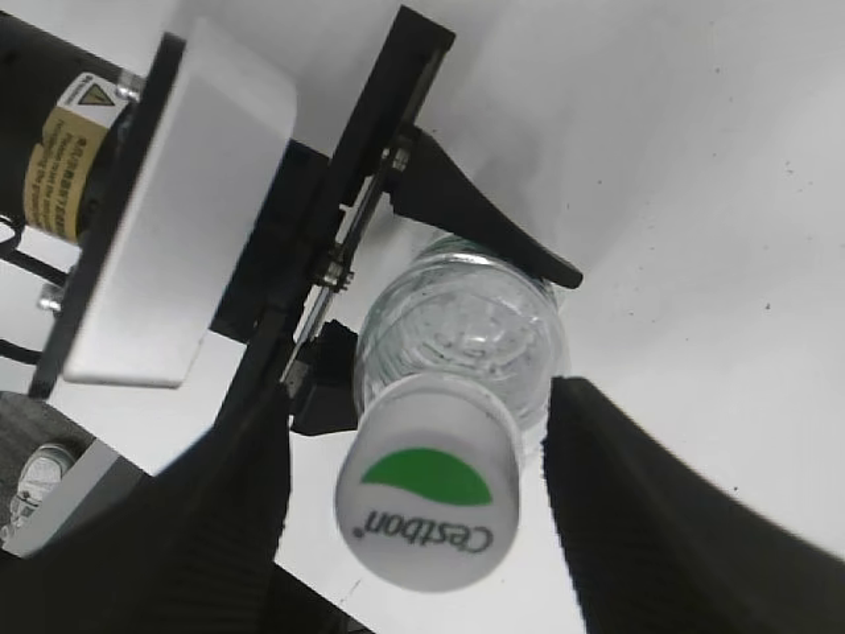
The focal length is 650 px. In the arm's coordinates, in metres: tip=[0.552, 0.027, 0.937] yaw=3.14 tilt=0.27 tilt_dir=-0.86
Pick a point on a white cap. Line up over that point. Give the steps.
White cap: at (427, 501)
Going straight down, the gripper lands at: (419, 428)
Gap right in the image ≈ 0.004 m
Gap up in the image ≈ -0.004 m
Image right, in the arm's axes = (cos(yaw), sin(yaw)) = (cos(3.14), sin(3.14)) = (-1.000, 0.002)
Image up, in the arm's axes = (-sin(yaw), cos(yaw)) = (-0.002, -1.000)
Move = gap right × image right + gap up × image up = 0.004 × (-1.000, 0.002) + (-0.004) × (-0.002, -1.000) = (-0.004, 0.004) m
Target = tip + move = (0.552, 0.027) + (-0.004, 0.004) = (0.548, 0.031) m
Distance to move = √((-0.004)² + 0.004²) = 0.006 m
Lined up before the move (within 0.02 m)? 0.006 < 0.02, so yes
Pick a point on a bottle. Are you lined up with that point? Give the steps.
Bottle: at (458, 357)
Going straight down, the gripper lands at: (419, 428)
Gap right in the image ≈ 0.004 m
Gap up in the image ≈ 0.002 m
Image right, in the arm's axes = (cos(yaw), sin(yaw)) = (cos(3.14), sin(3.14)) = (-1.000, 0.002)
Image up, in the arm's axes = (-sin(yaw), cos(yaw)) = (-0.002, -1.000)
Move = gap right × image right + gap up × image up = 0.004 × (-1.000, 0.002) + 0.002 × (-0.002, -1.000) = (-0.004, -0.002) m
Target = tip + move = (0.552, 0.027) + (-0.004, -0.002) = (0.548, 0.025) m
Distance to move = √((-0.004)² + (-0.002)²) = 0.004 m
Lined up (within 0.02 m)? 0.004 < 0.02, so yes
